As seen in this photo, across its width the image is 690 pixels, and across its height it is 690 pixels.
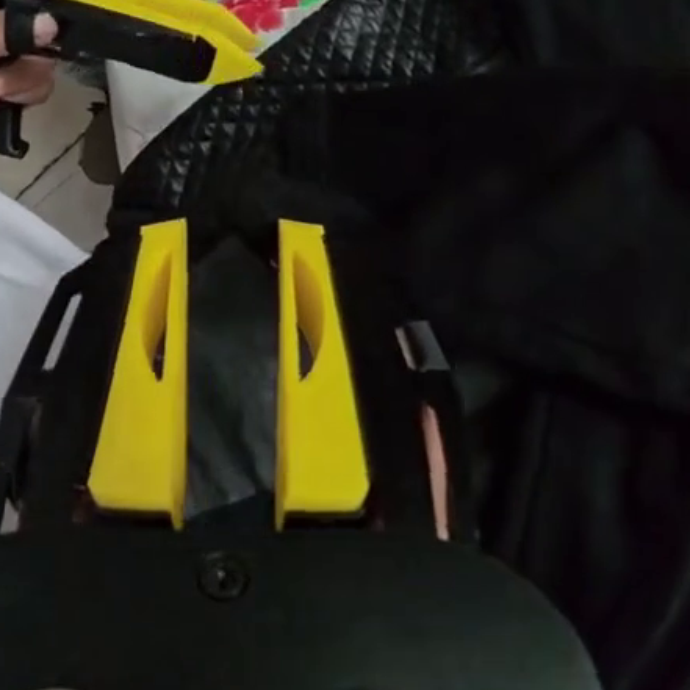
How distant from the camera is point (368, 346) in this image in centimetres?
8.8

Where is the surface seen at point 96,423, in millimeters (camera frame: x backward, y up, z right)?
(-66, -15, -40)

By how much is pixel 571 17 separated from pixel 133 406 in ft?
0.889

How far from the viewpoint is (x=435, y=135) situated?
0.694 feet

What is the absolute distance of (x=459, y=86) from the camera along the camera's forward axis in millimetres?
209

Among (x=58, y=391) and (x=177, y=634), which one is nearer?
(x=177, y=634)

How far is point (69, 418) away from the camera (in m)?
0.065

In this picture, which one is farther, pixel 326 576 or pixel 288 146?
pixel 288 146

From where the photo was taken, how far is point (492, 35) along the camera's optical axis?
20.7 centimetres

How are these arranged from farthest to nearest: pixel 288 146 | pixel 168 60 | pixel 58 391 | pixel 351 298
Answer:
1. pixel 288 146
2. pixel 168 60
3. pixel 351 298
4. pixel 58 391

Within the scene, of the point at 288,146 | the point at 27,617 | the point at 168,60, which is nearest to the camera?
the point at 27,617

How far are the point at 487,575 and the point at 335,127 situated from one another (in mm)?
226

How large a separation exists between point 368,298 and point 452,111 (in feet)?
0.538

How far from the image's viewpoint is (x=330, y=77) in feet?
0.748

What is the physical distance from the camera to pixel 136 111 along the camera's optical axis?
0.303m

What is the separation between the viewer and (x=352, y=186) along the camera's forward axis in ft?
0.730

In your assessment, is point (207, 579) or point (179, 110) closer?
point (207, 579)

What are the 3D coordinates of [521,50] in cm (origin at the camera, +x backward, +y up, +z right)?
(-20.3, 14.8, 10.8)

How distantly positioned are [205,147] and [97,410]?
226mm

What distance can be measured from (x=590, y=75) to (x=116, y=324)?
240 mm

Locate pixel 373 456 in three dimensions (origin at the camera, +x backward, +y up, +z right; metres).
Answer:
(-0.073, -0.018, 0.005)

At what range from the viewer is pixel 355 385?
0.268ft
